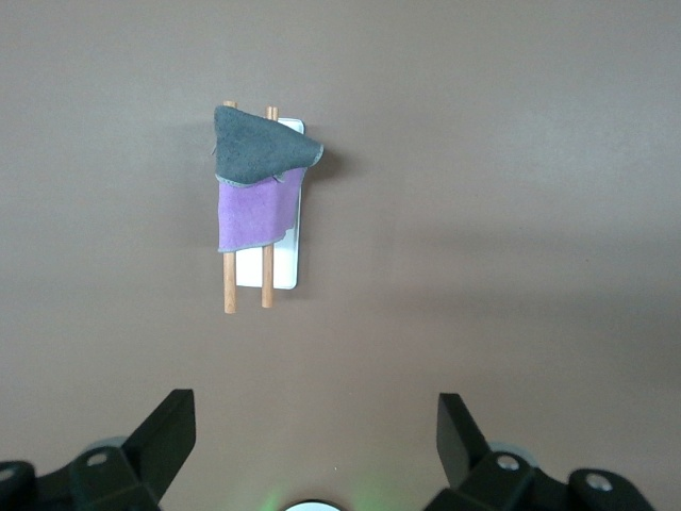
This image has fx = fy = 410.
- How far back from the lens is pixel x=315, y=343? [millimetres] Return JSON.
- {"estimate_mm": 635}
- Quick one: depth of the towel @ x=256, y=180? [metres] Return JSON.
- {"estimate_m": 0.461}
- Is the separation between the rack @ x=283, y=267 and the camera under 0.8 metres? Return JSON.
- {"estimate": true}
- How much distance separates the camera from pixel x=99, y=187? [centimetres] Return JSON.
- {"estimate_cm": 59.4}
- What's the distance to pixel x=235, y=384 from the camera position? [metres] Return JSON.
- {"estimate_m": 0.649}
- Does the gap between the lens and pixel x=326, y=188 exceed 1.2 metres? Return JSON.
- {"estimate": false}
